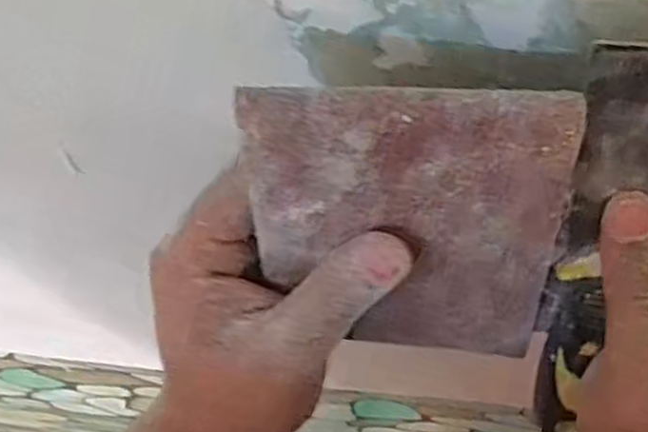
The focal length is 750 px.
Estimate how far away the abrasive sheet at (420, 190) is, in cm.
24.8
